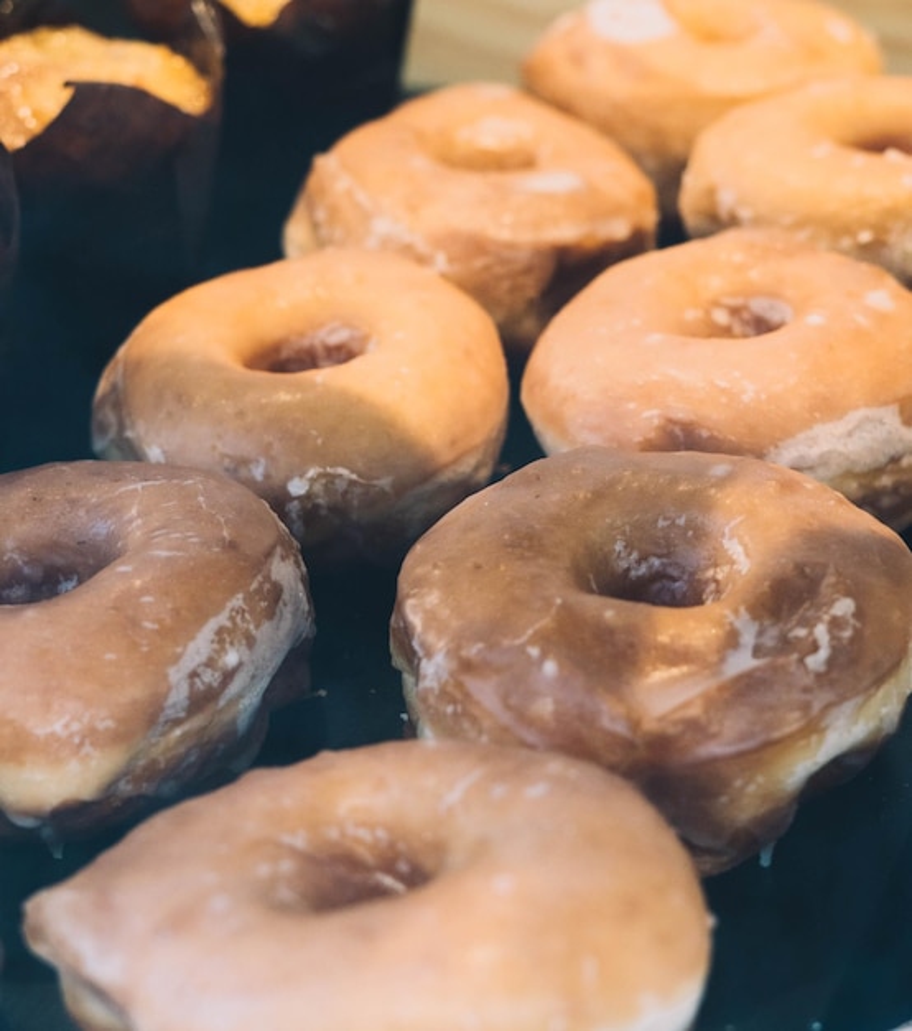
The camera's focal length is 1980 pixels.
Question: How far back from the lens is the glazed donut at (316, 394) (centimeters)? Round it. Leave out the unit.
Answer: 44

Question: Identify whichever of the point at (168, 109) and the point at (679, 656) lies farther from the camera.
Answer: point at (168, 109)

Question: How far do you reckon the glazed donut at (316, 394) is from the point at (168, 109) (centimeters)? Round it. Leave out the unit.
Answer: 9

Question: Find the distance between the point at (172, 216) and the camera. I need it in centimeters. Round it. Leave out the unit.
Answer: 49

Question: Looking at this photo, what's the depth of the point at (552, 200) (centimeters)? Round it. Leave out the unit.
Answer: 52

